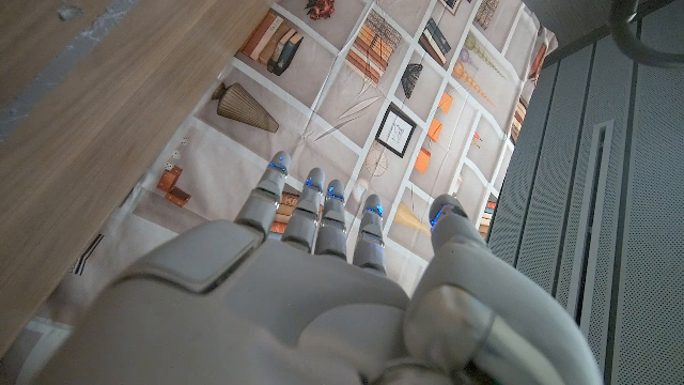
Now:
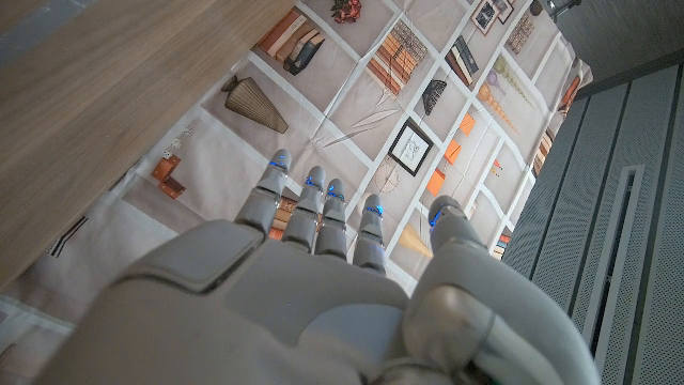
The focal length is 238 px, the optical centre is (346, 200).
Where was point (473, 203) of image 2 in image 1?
[459, 176]
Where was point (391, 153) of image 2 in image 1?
[378, 138]
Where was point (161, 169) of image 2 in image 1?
[166, 181]
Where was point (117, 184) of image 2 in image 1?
[126, 200]
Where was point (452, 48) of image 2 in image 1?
[424, 31]
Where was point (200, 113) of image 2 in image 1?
[194, 123]
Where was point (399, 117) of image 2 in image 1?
[381, 103]
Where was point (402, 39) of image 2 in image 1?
[376, 28]
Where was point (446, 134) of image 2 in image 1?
[427, 114]
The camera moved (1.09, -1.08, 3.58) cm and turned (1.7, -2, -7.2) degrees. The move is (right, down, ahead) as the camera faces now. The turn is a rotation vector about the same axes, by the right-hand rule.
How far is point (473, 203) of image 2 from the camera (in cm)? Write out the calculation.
In image 1: (459, 176)
Lens distortion: small
Corrected for the turn = (459, 176) rotated by (-1.7, 2, 7.2) degrees = (471, 198)
Shift in y = 198 − 203 = -5 px, too small to triangulate
Estimated depth ≈ 68.9 cm
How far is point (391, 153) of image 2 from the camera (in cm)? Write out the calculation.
In image 1: (378, 138)
Lens distortion: small
Corrected for the turn = (378, 138) rotated by (-1.7, 2, 7.2) degrees = (393, 150)
Shift in y = 150 − 153 = -3 px, too small to triangulate
Estimated depth ≈ 59.0 cm
